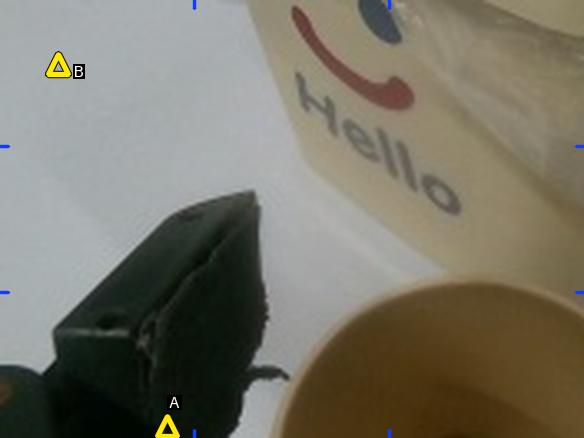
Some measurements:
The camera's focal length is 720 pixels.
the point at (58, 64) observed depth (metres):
0.347
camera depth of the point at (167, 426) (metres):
0.074
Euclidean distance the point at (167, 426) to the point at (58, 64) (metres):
0.301
